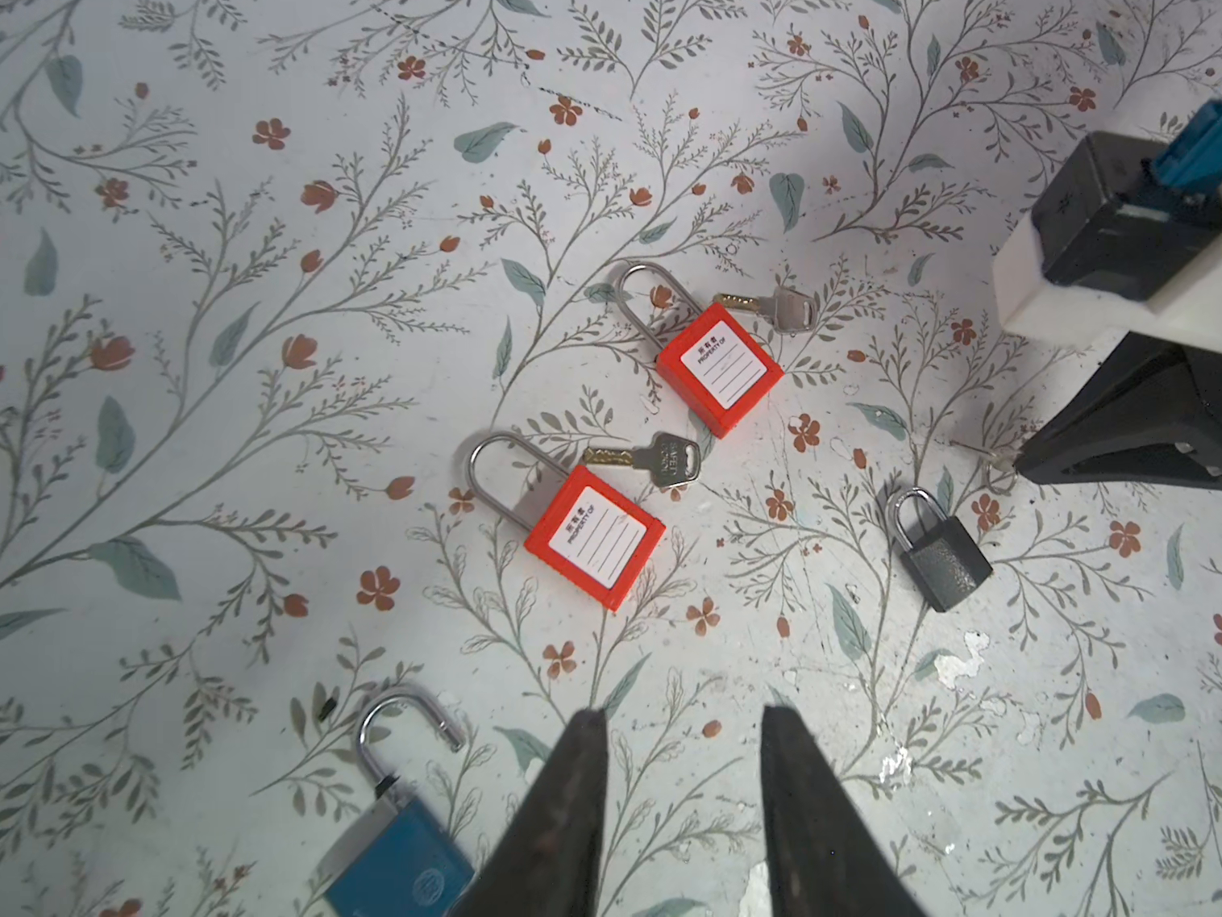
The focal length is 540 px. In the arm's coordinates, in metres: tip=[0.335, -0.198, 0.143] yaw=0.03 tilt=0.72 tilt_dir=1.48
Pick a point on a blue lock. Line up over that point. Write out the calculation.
Blue lock: at (401, 863)
Spot straight below the gripper: (645, 645)
Offset right in the image ≈ -0.086 m
Offset up in the image ≈ -0.065 m
Image right, in the arm's axes = (cos(yaw), sin(yaw)) = (cos(0.03), sin(0.03)) = (1.000, 0.030)
Image up, in the arm's axes = (-sin(yaw), cos(yaw)) = (-0.030, 1.000)
Move = offset right × image right + offset up × image up = -0.086 × (1.000, 0.030) + (-0.065) × (-0.030, 1.000) = (-0.084, -0.068) m
Goal = tip + move = (0.335, -0.198) + (-0.084, -0.068) = (0.251, -0.266) m
Distance to move = √((-0.084)² + (-0.068)²) = 0.108 m
Lined up before moving (within 0.02 m)? 0.108 ≥ 0.02, so no
